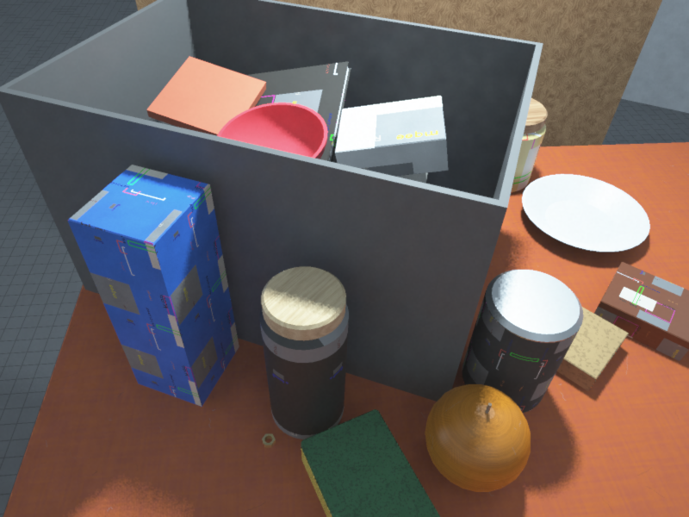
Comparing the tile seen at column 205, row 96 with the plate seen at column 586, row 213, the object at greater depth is the plate.
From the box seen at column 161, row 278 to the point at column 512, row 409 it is 26.5 centimetres.
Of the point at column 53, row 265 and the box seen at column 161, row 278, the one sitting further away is the point at column 53, row 265.
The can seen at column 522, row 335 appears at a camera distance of 39.0 centimetres.
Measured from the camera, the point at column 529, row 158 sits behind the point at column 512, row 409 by 26.4 centimetres.
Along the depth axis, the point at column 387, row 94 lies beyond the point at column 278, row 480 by 15.7 centimetres.
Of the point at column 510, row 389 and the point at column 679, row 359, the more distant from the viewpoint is the point at column 679, row 359.
